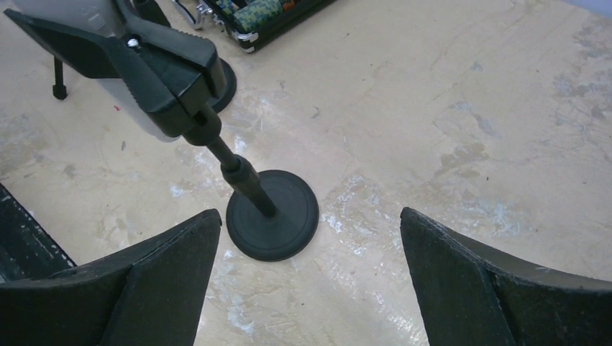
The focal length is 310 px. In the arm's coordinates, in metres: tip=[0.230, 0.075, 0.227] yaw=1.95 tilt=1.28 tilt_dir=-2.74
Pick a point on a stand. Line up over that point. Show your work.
Stand: at (171, 68)
Going straight down, the gripper lands at: (329, 289)
Offset right in the picture ≈ -0.046 m
Offset up in the picture ≈ 0.050 m
Picture right, in the arm's axes = (cos(yaw), sin(yaw)) = (cos(1.95), sin(1.95)) = (-0.370, 0.929)
Picture up, in the arm's axes = (-sin(yaw), cos(yaw)) = (-0.929, -0.370)
Move = offset right × picture right + offset up × picture up = -0.046 × (-0.370, 0.929) + 0.050 × (-0.929, -0.370) = (-0.029, -0.061) m
Goal = tip + move = (0.230, 0.075) + (-0.029, -0.061) = (0.201, 0.014) m
Length of the move = √((-0.029)² + (-0.061)²) = 0.068 m
Already lined up (within 0.02 m)? 0.068 ≥ 0.02, so no
